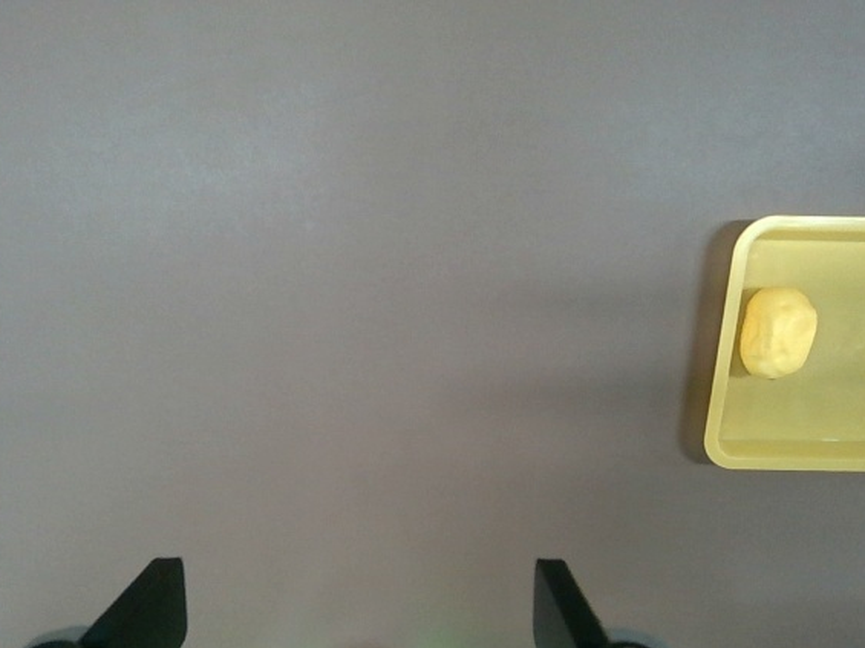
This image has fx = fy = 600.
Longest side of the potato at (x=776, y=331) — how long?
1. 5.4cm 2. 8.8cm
2.
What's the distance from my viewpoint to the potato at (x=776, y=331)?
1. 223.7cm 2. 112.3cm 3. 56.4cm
3.
